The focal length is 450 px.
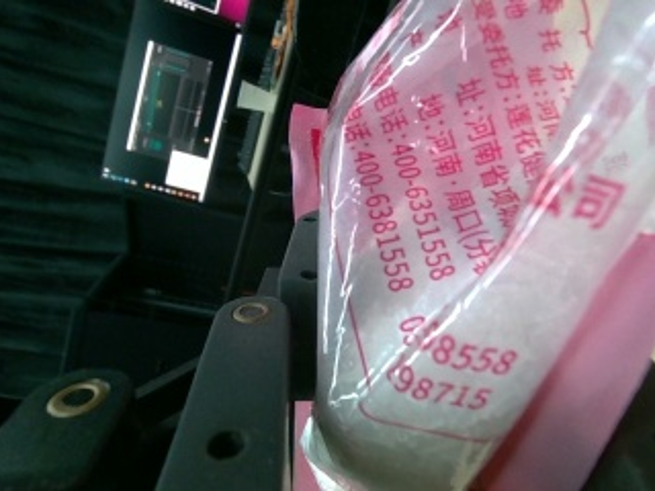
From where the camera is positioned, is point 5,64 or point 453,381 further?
point 5,64

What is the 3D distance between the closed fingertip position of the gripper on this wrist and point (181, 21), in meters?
1.852

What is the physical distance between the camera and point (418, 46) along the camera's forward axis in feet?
0.269

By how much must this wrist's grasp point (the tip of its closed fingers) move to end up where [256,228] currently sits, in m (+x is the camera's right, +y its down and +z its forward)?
(-0.199, -0.042, 1.105)

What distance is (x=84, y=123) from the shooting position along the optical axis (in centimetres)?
187.6

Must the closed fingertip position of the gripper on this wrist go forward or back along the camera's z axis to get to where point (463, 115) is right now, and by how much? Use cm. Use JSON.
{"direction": "back", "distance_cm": 3.1}

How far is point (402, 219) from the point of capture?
7.4cm

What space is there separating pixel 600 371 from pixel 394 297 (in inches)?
1.19

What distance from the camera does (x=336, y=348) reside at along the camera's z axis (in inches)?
2.91

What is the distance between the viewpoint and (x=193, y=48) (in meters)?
1.693

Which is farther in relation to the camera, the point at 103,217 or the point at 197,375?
the point at 103,217

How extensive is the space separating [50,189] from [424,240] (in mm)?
2210

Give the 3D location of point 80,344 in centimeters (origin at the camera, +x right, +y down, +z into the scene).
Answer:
(-83.5, 33.9, 157.0)

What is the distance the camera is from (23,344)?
2081 mm

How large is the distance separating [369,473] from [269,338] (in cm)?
2.6

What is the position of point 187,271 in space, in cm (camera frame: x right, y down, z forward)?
(-61.6, 11.4, 202.1)

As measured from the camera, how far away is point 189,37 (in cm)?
168.5

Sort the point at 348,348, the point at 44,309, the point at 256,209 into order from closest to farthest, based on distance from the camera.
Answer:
the point at 348,348 < the point at 256,209 < the point at 44,309

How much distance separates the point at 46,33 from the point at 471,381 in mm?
2215

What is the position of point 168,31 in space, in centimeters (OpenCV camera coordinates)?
(-58.1, -79.0, 168.0)

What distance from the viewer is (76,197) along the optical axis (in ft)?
6.384

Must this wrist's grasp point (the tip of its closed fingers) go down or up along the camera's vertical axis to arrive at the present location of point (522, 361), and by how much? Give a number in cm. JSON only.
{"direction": "down", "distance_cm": 2.0}

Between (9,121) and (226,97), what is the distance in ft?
2.933

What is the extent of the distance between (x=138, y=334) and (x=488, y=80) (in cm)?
173.6

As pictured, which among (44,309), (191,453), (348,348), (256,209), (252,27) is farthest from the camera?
(44,309)

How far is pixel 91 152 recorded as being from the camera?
1904 millimetres

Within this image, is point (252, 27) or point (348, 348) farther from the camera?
point (252, 27)
